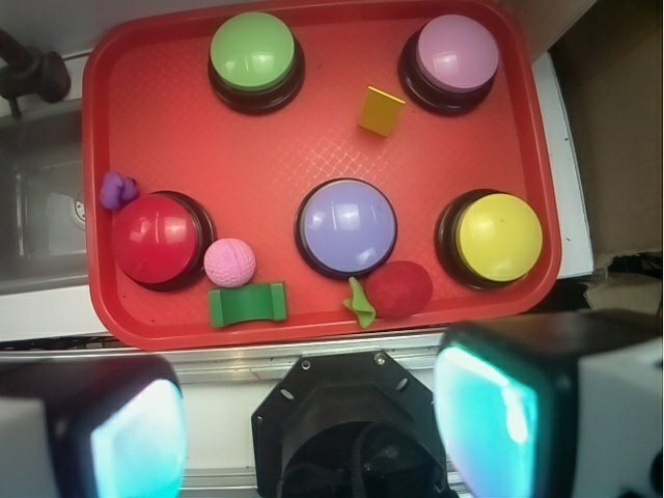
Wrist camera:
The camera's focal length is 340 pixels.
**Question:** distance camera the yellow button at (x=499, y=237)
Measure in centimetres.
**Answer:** approx. 25.9 centimetres

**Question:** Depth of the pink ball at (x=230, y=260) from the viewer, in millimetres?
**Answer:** approx. 261 millimetres

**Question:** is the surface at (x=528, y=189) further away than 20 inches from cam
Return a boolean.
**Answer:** false

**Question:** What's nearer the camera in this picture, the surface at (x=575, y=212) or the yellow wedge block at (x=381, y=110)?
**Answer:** the yellow wedge block at (x=381, y=110)

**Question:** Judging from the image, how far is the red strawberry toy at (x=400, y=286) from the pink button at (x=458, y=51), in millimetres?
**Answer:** approx. 200 millimetres

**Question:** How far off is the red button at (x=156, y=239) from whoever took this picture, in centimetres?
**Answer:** approx. 25.7 centimetres

